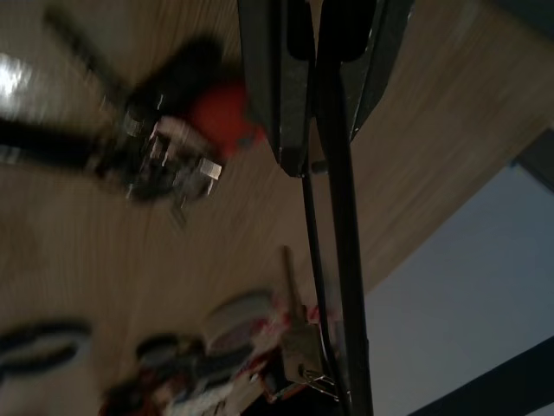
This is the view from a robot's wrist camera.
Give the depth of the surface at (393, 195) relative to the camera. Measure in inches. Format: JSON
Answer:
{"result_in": 14.1}
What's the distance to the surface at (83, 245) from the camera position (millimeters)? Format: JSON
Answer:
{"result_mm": 210}
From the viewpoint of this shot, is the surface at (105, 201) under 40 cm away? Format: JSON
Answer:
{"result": true}
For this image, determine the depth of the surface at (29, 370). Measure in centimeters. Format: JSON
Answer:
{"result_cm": 27.7}
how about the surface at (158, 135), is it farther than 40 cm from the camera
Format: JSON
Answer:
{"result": false}
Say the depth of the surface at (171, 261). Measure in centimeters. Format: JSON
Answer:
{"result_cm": 26.9}
